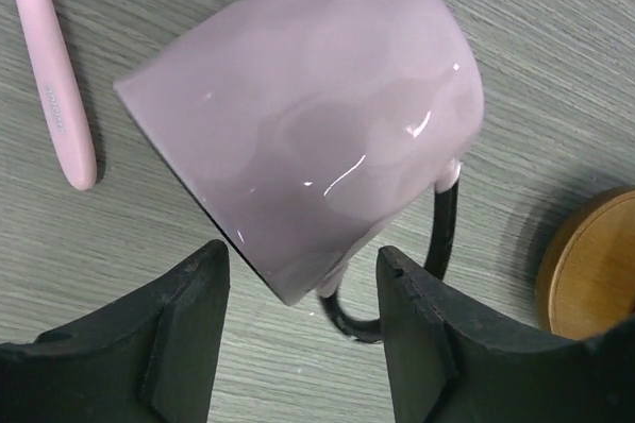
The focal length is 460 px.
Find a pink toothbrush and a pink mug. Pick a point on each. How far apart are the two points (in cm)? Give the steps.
Pink toothbrush: pixel (53, 71), depth ≈ 16.5 cm
Pink mug: pixel (306, 106), depth ≈ 11.7 cm
Difference in the image plane ≈ 9.4 cm
Depth difference = 16.5 − 11.7 = 4.8 cm
Distance = √(difference in the image plane² + depth difference²) = √(9.4² + 4.8²) = 10.6 cm
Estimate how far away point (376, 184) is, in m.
0.12
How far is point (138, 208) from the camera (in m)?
0.19
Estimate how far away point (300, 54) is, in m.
0.12
